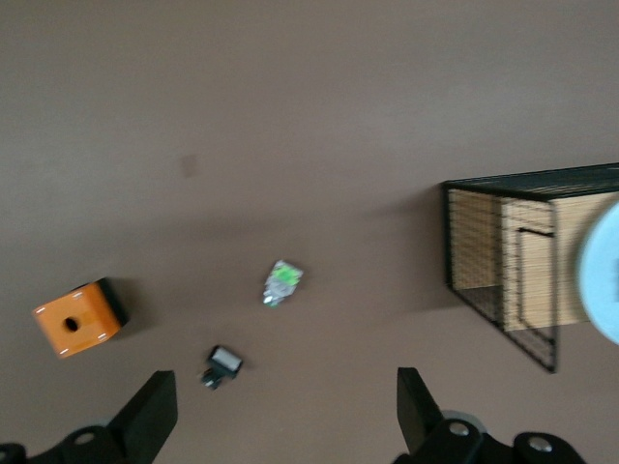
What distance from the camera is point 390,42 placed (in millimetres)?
495

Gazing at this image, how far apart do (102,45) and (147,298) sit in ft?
1.152

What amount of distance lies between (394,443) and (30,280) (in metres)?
0.618

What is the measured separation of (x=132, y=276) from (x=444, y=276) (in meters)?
0.463

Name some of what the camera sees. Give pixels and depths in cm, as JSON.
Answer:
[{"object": "orange box", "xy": [78, 320], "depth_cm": 48.7}]

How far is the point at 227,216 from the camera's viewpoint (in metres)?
0.535

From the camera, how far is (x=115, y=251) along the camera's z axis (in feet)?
1.778

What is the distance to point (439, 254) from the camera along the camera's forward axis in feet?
1.808

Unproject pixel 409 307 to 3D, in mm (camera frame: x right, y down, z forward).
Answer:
(147, 108, 566)

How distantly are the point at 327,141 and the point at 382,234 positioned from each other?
15.4cm

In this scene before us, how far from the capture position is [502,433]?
61.0 centimetres

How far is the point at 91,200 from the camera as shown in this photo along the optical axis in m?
0.528

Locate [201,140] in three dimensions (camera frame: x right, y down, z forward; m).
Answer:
(-0.152, -0.131, 0.514)

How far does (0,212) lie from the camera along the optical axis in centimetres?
52.9

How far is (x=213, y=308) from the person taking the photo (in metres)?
0.561

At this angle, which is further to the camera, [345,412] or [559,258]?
[345,412]

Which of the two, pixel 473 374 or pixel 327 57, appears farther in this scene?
pixel 473 374

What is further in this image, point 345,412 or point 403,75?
point 345,412
